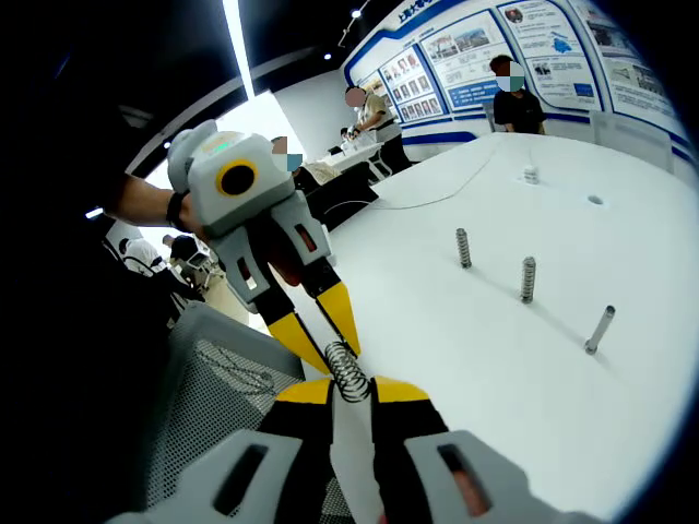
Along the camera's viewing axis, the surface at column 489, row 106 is 4.2 feet out.
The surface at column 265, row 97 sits 10.7 feet from the camera.
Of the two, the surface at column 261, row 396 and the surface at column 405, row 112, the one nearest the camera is the surface at column 261, row 396.
